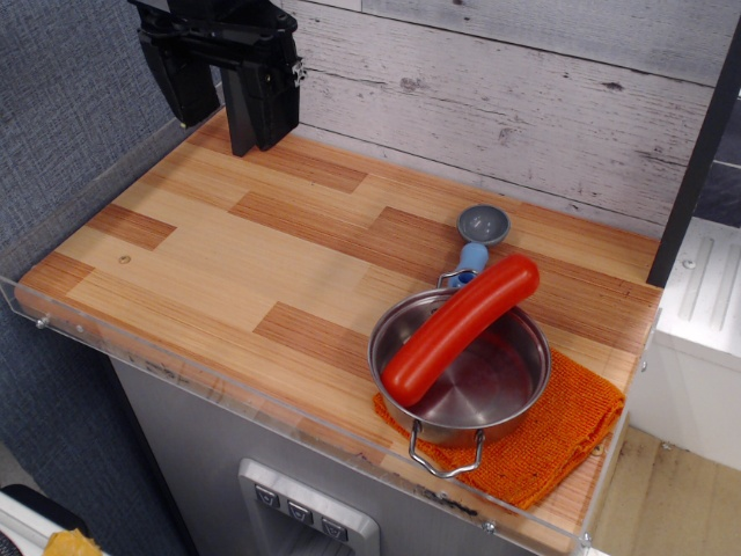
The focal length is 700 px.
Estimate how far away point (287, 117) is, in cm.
36.0
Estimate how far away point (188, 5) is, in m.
0.319
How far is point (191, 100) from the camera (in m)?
0.377
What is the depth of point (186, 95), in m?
0.373
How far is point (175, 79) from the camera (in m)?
0.363
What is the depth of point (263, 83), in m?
0.323
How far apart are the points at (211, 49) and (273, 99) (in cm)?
4.1
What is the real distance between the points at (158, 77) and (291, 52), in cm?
8.6
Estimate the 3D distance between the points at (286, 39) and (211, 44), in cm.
5.0
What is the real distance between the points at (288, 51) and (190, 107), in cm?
8.6
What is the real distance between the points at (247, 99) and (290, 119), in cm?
3.3
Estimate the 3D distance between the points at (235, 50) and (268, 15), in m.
0.028
